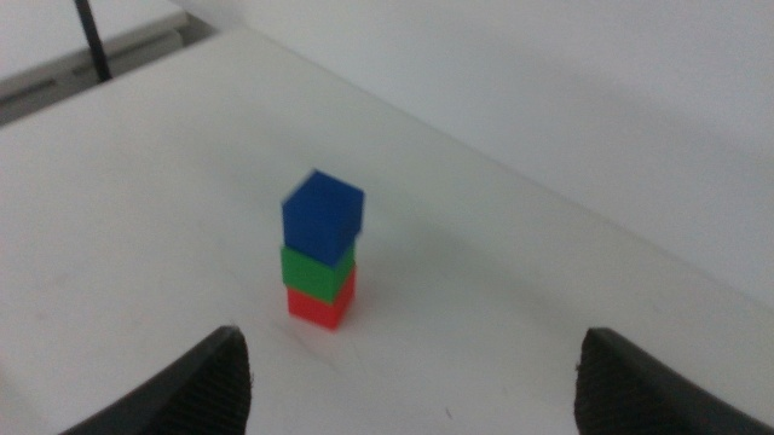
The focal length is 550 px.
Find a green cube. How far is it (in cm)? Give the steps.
Position in the image: (318, 279)
Opposite edges: (283, 275), (349, 273)
Span in the image = sqrt((349 - 283)^2 + (275 - 273)^2) = 66 px
Real span ≈ 6.0 cm
Distance from the camera = focal length * real span / span in the image = 550 * 6.0 / 66 = 50.0 cm
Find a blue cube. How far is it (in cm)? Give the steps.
Position in the image: (323, 206)
Opposite edges: (304, 253), (339, 180)
Span in the image = sqrt((339 - 304)^2 + (253 - 180)^2) = 81 px
Real span ≈ 6.8 cm
Distance from the camera = focal length * real span / span in the image = 550 * 6.8 / 81 = 46.2 cm
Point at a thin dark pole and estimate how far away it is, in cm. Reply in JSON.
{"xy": [98, 44], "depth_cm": 75.9}
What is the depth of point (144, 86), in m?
0.783
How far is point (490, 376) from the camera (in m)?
0.528
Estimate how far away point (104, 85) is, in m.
0.769
